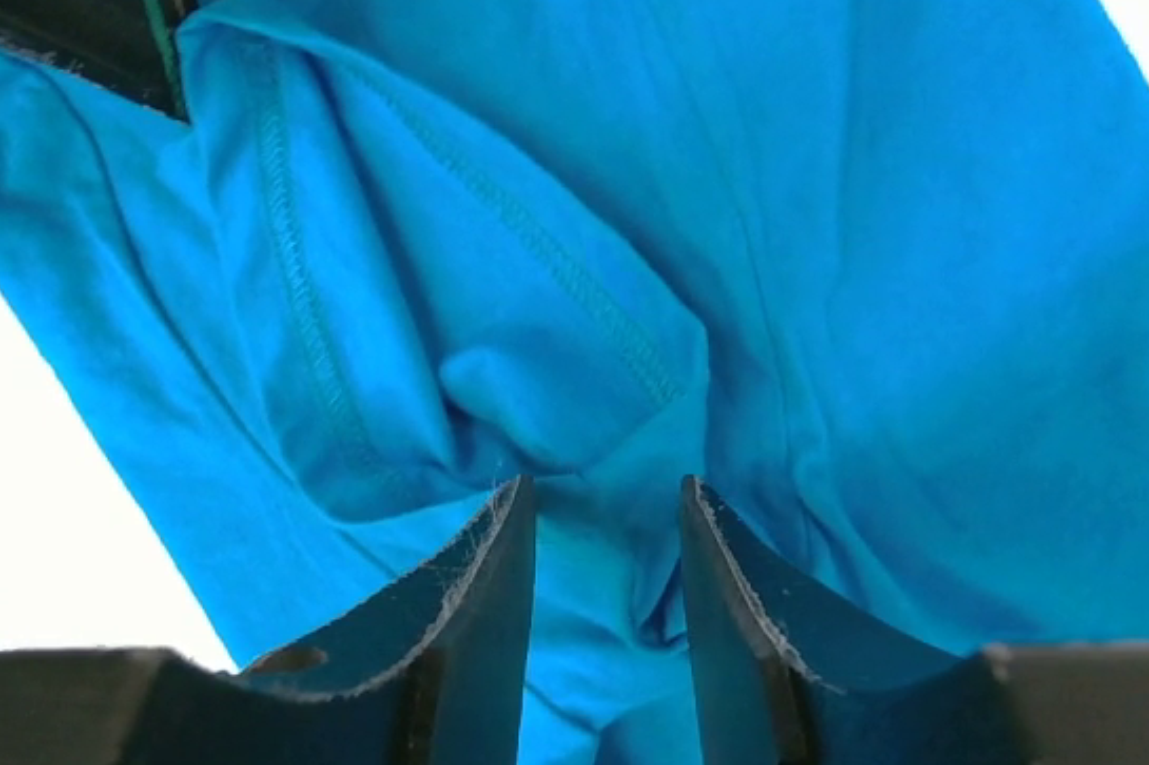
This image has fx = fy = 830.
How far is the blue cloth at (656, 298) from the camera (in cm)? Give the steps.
Actual span ≈ 23.8 cm
Endpoints: (175, 560), (1122, 46)
Apparent span = sqrt((1122 - 175)^2 + (560 - 46)^2) = 1077 px
Distance = focal length * actual span / apparent span = 830 * 23.8 / 1077 = 18.3 cm
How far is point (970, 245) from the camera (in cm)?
16.7
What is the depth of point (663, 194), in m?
0.172
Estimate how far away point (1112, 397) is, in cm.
16.5
